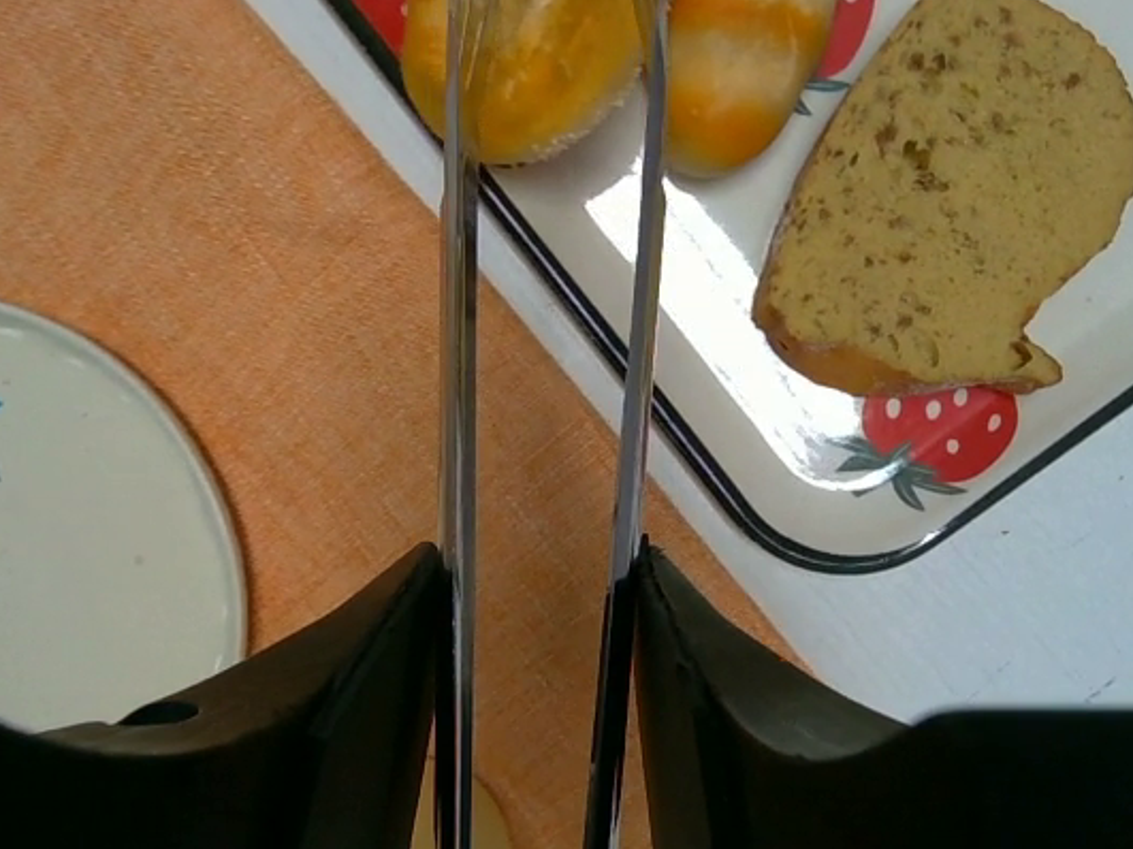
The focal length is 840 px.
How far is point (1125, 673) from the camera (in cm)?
27.8
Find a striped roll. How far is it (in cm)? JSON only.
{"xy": [745, 52], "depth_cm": 23.0}
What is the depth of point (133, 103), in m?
0.26
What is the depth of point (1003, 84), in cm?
23.3
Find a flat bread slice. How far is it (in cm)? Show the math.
Position in the image: (952, 178)
Edges: (817, 143), (1096, 255)
Apparent span = √((1096 − 817)² + (255 − 143)²) = 301 px
Real span ≈ 8.6 cm
Depth = focal length × real span ÷ apparent span = 840 × 8.6 ÷ 301 = 24.0 cm
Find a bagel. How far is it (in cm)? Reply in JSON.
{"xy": [553, 41], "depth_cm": 21.0}
